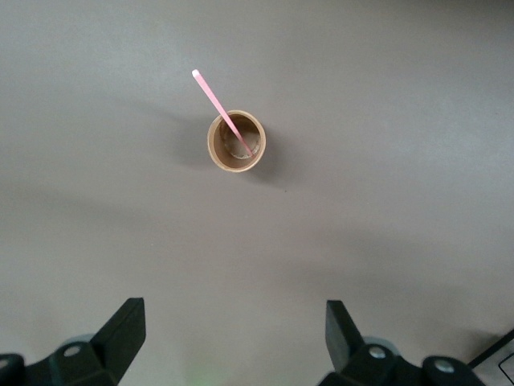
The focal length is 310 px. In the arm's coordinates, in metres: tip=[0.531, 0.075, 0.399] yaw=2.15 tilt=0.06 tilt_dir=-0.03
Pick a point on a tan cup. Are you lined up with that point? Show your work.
Tan cup: at (233, 149)
Going straight down, the gripper lands at: (258, 190)
Offset right in the picture ~ -0.042 m
Offset up in the picture ~ 0.075 m
Picture right, in the arm's axes = (cos(yaw), sin(yaw)) = (cos(2.15), sin(2.15)) = (-0.547, 0.837)
Picture up, in the arm's axes = (-sin(yaw), cos(yaw)) = (-0.837, -0.547)
Move = offset right * picture right + offset up * picture up = -0.042 * (-0.547, 0.837) + 0.075 * (-0.837, -0.547) = (-0.040, -0.076) m
Target = tip + move = (0.531, 0.075) + (-0.040, -0.076) = (0.491, -0.001) m
Distance to move = sqrt((-0.040)**2 + (-0.076)**2) = 0.086 m
Lined up (within 0.02 m)? 0.086 >= 0.02, so no
